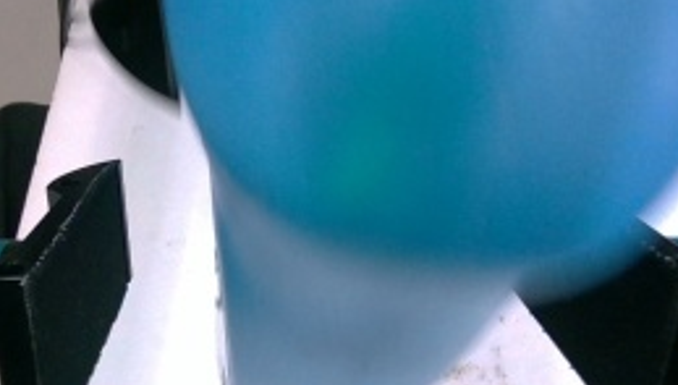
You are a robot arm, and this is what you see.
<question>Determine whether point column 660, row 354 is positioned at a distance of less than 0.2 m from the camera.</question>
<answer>Yes.</answer>
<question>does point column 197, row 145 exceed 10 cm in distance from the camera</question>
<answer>Yes.</answer>
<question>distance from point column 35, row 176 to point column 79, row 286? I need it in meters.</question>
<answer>About 0.271 m.</answer>
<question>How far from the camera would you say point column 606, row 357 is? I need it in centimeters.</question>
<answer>About 10.9 cm.</answer>
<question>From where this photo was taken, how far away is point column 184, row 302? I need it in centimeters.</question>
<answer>About 30.1 cm.</answer>
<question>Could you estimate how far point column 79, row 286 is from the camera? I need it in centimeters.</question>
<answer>About 9.7 cm.</answer>
